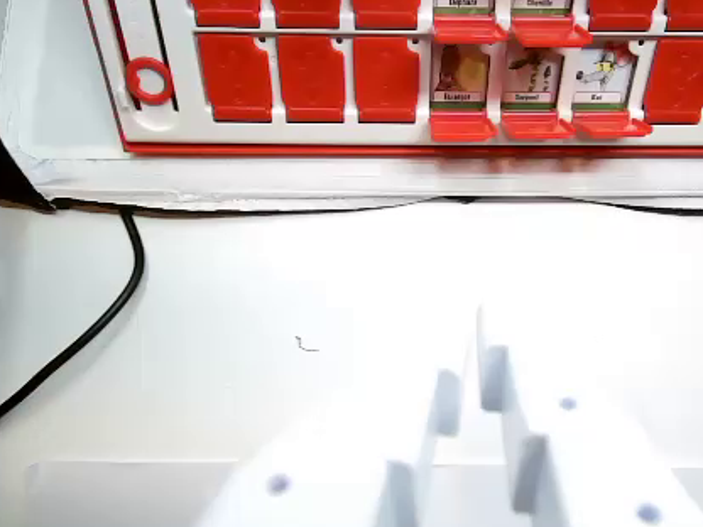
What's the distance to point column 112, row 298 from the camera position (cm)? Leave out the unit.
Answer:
27.8
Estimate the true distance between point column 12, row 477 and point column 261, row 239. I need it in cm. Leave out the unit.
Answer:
14.2
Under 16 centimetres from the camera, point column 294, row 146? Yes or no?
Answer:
no
